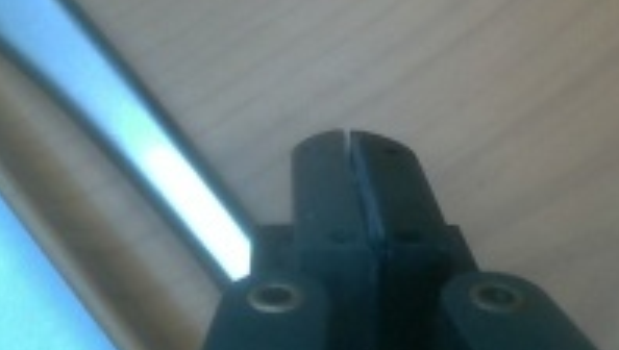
The range from the camera to the spot at (101, 314) is 4.0in.
The spot at (357, 26) is at a depth of 5.0in.
Of the spot at (311, 189) and the spot at (545, 148), the shallower in depth is the spot at (311, 189).
The z-distance from the camera to the spot at (432, 73) is 4.9in.
The distance separating the spot at (492, 35) and the spot at (545, 148) is roughly 0.9in.
The image puts the spot at (436, 182) at a depth of 4.7in.
The depth at the spot at (492, 35) is 5.0in.
